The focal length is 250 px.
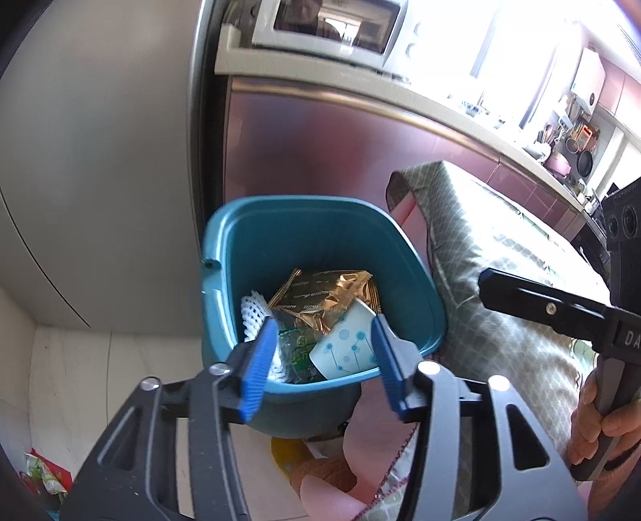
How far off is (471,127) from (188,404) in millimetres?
662

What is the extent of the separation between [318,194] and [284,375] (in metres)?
0.403

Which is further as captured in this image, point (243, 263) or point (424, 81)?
point (424, 81)

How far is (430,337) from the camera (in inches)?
6.55

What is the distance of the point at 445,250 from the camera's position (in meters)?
0.194

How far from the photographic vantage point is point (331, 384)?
12.8cm

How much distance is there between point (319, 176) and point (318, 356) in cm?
38.2

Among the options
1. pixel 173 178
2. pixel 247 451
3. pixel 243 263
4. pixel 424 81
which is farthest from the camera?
pixel 424 81

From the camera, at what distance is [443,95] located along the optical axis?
61.1cm

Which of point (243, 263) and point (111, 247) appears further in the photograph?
point (111, 247)

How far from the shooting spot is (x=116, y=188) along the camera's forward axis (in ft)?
0.941

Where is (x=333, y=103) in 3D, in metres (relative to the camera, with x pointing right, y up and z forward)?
(0.019, 0.272, 0.373)

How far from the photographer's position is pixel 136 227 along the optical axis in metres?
0.356

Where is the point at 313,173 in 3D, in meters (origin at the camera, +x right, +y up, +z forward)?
(-0.018, 0.173, 0.482)

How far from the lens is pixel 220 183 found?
17.82 inches

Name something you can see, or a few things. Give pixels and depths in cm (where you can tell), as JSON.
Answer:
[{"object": "paper cup", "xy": [348, 344]}, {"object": "teal plastic bin", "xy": [255, 241], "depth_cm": 26.3}, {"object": "white microwave", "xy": [333, 28]}, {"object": "pale worktop", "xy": [318, 70], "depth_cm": 31.8}, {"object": "crinkled gold foil wrapper", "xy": [324, 296], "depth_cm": 25.7}, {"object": "glossy maroon cabinet", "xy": [320, 148], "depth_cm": 44.1}]

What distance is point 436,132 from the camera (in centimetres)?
44.8

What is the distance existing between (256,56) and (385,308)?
404mm
